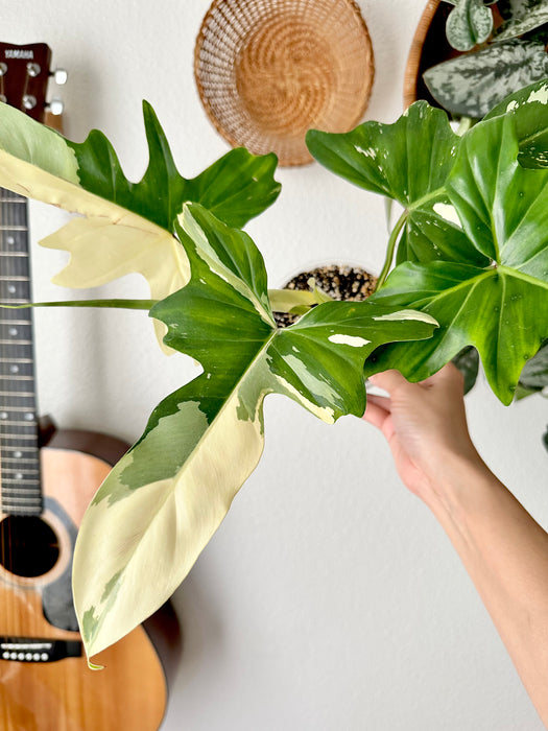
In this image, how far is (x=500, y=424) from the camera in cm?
105

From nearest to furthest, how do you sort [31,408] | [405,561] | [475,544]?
[475,544] → [31,408] → [405,561]

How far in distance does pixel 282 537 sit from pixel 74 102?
0.86m

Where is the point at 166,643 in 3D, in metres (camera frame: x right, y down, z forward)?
(-0.19, 0.50, 1.02)

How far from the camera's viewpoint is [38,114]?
0.77 meters

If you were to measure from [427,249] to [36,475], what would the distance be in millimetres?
741

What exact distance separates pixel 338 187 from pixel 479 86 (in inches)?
14.1

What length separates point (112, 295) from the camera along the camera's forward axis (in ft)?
3.28

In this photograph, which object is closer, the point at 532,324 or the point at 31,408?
the point at 532,324

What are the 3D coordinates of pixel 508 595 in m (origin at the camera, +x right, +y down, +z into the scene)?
(0.21, 0.20, 0.49)

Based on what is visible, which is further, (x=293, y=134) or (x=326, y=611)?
(x=326, y=611)

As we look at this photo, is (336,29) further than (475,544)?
Yes

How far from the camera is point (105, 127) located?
0.95 m

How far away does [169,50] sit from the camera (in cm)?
94

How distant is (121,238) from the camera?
18.4 inches

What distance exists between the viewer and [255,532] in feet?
3.56

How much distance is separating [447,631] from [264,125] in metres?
1.01

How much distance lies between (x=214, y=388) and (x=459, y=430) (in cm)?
34

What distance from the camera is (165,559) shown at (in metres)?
0.30

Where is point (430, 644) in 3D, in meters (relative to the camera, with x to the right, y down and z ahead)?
(0.31, 0.56, 1.13)

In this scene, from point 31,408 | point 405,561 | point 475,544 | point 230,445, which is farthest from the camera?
point 405,561

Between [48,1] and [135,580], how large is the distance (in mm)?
985

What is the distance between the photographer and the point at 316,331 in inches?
14.4
